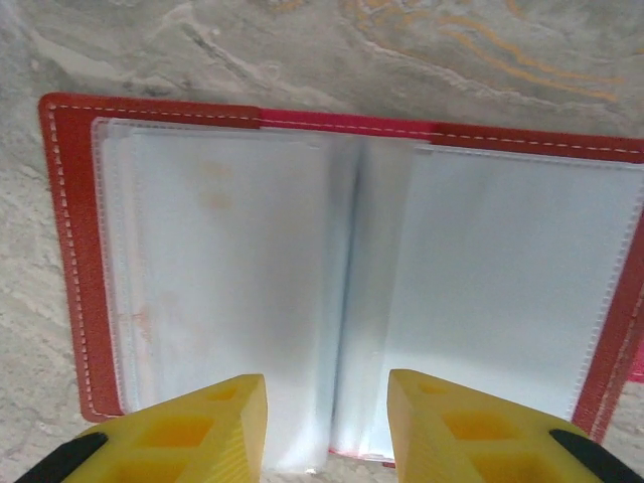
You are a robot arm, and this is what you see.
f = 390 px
<question>How far is the card holder at (342, 273) from my fingertips (inches)? No need to be exact.</question>
<answer>1</answer>
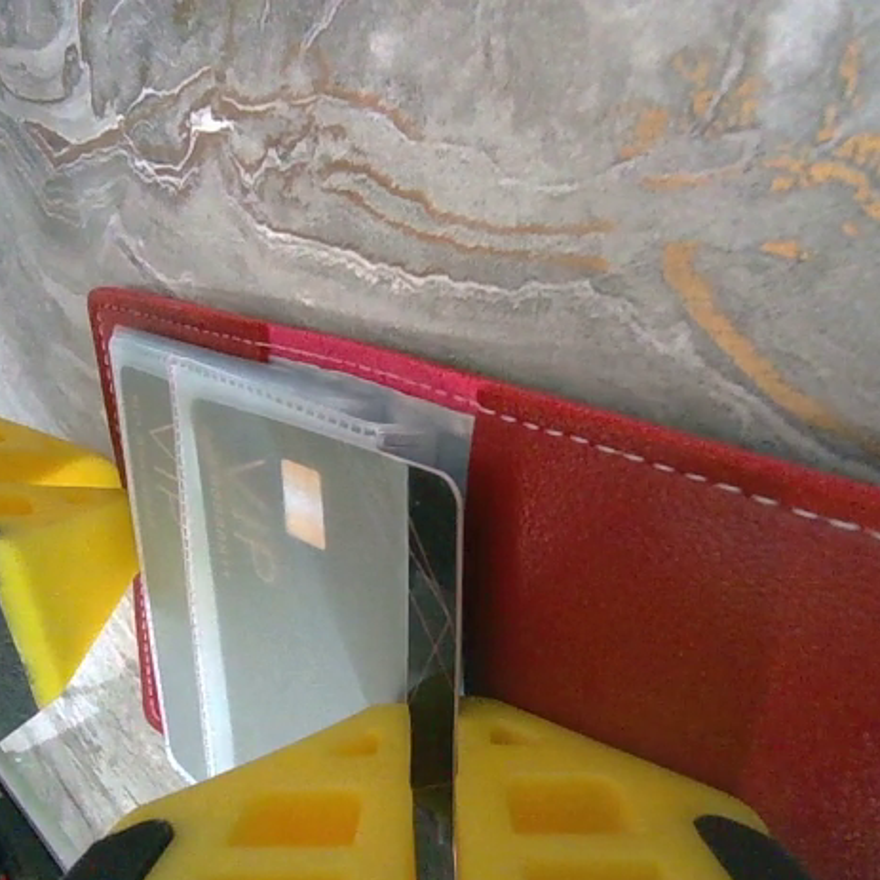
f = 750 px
<question>How far is the dark-banded credit card at (434, 573) from my fingertips (inches)? No need to be exact.</question>
<answer>1</answer>
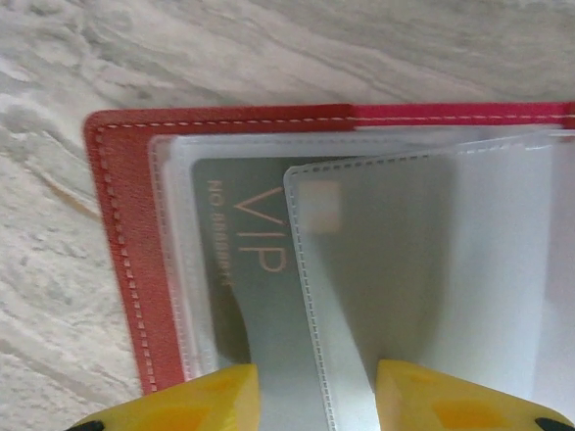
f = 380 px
<question>How far is the grey credit card at (245, 294) from my fingertips (inches)? No need to be exact.</question>
<answer>1</answer>
